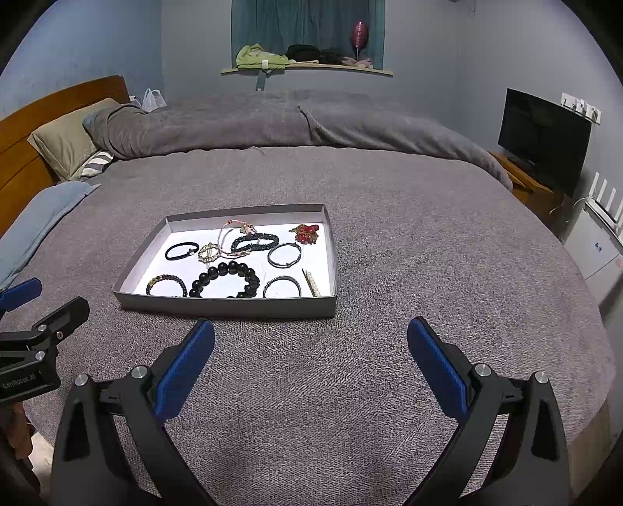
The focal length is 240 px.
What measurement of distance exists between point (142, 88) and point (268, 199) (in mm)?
2091

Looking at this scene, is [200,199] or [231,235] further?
[200,199]

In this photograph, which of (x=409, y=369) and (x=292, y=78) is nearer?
(x=409, y=369)

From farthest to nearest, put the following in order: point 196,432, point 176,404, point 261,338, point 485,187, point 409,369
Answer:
1. point 485,187
2. point 261,338
3. point 409,369
4. point 196,432
5. point 176,404

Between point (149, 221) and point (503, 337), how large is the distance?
0.641 metres

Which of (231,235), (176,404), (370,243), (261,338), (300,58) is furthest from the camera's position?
(300,58)

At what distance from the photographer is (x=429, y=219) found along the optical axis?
40.8cm

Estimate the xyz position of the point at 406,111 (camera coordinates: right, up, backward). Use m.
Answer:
(0.512, 0.754, -1.014)

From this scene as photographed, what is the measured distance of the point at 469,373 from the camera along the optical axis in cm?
6.1

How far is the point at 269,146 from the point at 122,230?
53.3 centimetres

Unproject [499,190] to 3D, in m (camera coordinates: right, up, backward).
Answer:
(0.592, 0.202, -0.548)

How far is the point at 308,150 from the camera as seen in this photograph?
0.703 metres

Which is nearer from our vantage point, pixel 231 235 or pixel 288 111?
pixel 231 235

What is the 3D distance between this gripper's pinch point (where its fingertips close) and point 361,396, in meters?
0.118

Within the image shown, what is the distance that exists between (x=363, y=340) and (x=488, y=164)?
2.893ft

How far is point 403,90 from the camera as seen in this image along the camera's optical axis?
5.909ft

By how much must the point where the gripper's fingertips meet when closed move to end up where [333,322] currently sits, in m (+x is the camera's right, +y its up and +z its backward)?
(0.025, -0.035, -0.118)

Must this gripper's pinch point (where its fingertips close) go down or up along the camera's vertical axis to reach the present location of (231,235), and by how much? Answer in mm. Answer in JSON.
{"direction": "up", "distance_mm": 69}

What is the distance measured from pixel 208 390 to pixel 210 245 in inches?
9.14

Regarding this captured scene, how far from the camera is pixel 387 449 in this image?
5.88 inches

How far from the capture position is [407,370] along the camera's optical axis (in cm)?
20.0

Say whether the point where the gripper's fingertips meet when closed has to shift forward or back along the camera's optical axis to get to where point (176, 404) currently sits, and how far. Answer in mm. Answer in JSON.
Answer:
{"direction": "back", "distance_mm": 66}

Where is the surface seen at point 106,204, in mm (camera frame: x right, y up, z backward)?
(-586, 146, -502)

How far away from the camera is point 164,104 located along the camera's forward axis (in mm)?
1524

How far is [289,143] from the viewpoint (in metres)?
0.736

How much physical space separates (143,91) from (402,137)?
7.014 feet

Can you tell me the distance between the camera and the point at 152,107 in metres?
1.434
